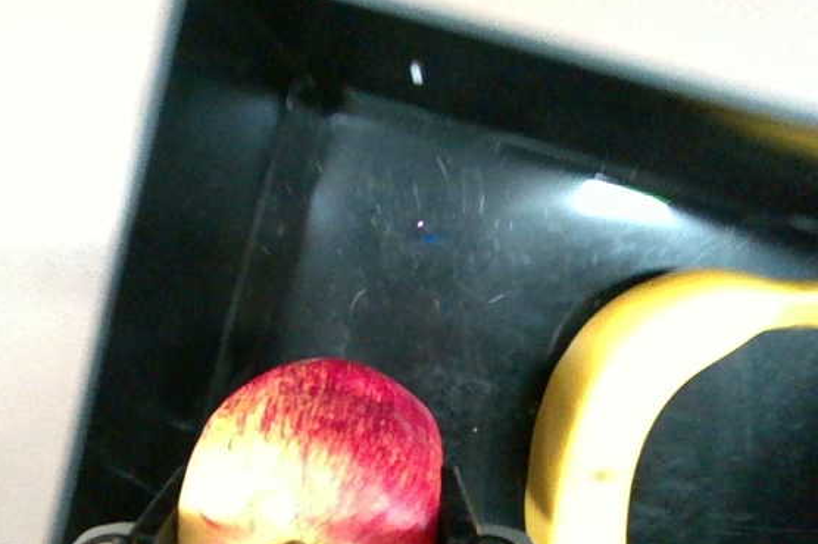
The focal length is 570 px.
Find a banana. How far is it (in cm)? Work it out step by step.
Location: (611, 406)
Opposite edges: (527, 532), (745, 273)
Span in the image = √((745 - 527)² + (532 - 273)²) = 339 px
Actual span ≈ 13.5 cm
Depth = focal length · actual span / span in the image = 570 · 13.5 / 339 = 22.7 cm
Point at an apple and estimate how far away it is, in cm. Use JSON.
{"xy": [311, 502], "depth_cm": 11.5}
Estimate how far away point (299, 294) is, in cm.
26.8
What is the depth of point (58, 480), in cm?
30.8
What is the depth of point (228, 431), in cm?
12.7
